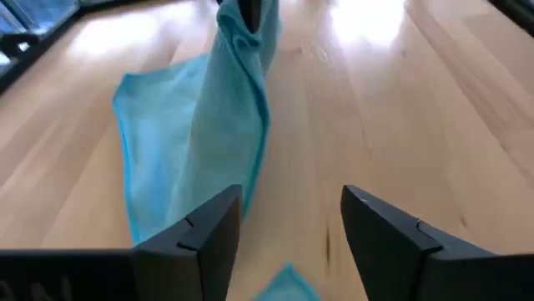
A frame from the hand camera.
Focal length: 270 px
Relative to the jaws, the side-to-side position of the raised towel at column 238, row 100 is 0.03 m to the left.
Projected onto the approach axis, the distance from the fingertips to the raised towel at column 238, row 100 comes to 0.07 m.
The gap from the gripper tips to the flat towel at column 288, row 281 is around 0.09 m.
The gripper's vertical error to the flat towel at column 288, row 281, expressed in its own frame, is 0.08 m down.
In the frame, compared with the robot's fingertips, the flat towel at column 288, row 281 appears lower.
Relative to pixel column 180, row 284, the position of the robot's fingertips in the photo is higher.
